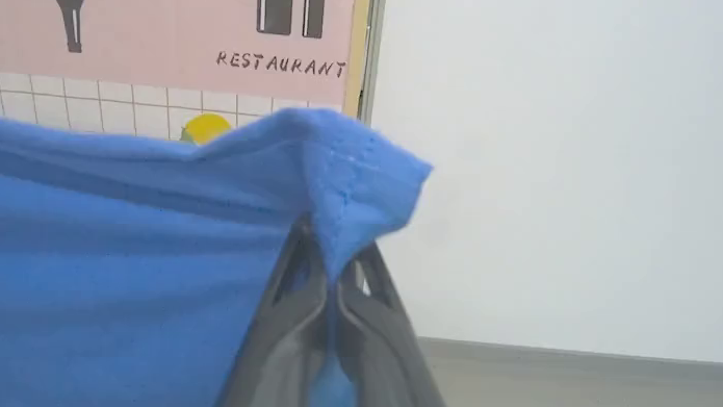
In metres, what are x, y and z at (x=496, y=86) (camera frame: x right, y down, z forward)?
(0.199, -0.173, 0.772)

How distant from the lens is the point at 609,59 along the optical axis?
2.488 feet

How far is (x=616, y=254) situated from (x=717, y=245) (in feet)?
0.53

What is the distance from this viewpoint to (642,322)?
974 millimetres

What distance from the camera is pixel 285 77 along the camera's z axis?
24.22 inches

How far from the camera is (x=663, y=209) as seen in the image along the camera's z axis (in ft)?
2.85

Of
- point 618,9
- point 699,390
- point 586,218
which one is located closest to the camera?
point 618,9

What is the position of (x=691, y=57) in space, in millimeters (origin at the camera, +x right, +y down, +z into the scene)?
(471, -209, 761)

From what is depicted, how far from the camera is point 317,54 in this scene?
603mm

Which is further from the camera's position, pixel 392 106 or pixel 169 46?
pixel 392 106

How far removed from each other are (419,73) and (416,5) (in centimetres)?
9.6

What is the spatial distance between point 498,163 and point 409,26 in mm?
260

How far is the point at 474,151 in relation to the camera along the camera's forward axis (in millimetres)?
818

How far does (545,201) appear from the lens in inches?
33.87

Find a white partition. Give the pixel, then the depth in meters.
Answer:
(668, 141), 0.816 meters

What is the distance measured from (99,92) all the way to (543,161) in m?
0.66

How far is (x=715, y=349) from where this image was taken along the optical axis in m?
1.00

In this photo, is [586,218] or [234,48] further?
[586,218]
